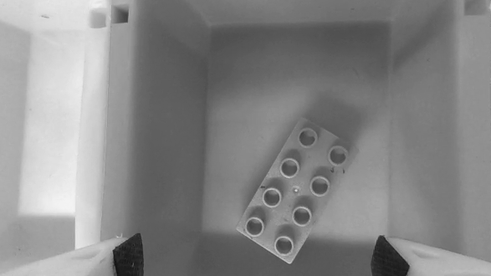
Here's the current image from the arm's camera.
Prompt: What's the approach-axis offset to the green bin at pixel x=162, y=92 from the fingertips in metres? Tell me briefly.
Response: Estimated 0.059m.

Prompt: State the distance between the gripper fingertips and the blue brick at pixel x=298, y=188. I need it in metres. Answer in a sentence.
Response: That's about 0.065m.

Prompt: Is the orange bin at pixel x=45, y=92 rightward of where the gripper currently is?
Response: no

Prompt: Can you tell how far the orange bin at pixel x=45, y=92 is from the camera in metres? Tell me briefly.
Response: Close to 0.209m.

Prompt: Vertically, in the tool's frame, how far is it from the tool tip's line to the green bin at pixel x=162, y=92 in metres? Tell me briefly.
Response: Should be 0.028m up.

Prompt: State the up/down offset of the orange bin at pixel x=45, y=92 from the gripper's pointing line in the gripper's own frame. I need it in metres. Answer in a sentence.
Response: Go 0.003m up.

